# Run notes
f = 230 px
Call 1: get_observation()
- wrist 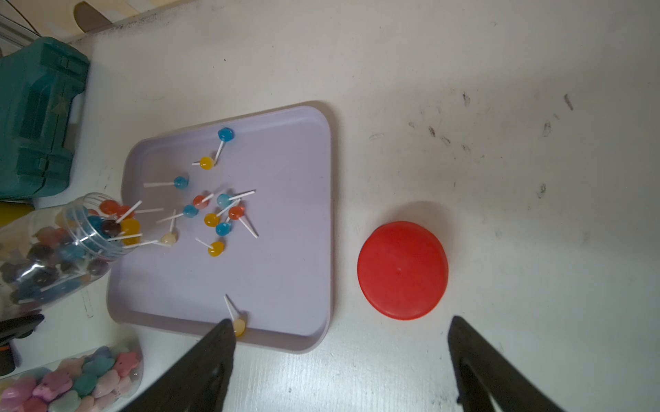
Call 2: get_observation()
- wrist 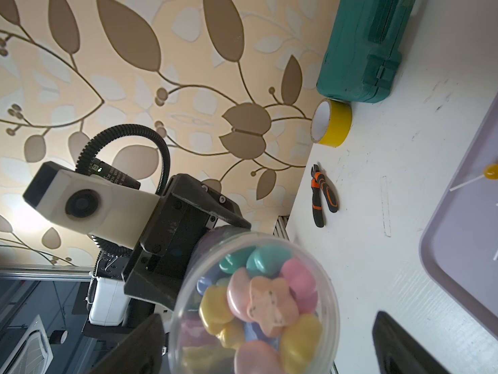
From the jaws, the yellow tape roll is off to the right as seen in the photo.
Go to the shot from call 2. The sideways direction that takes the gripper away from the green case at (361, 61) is left.
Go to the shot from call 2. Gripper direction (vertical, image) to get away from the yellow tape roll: down.
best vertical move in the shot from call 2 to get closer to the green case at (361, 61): up
